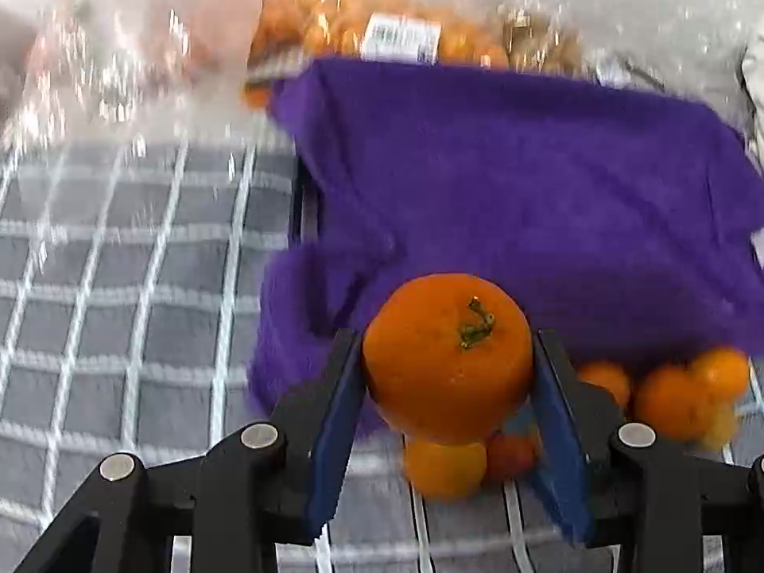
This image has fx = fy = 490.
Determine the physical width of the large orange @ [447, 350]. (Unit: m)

I'd estimate 0.038 metres.

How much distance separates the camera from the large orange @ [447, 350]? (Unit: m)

It's 0.103 metres away.

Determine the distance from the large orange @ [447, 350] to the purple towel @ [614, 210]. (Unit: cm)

Best guess: 23.9 centimetres.

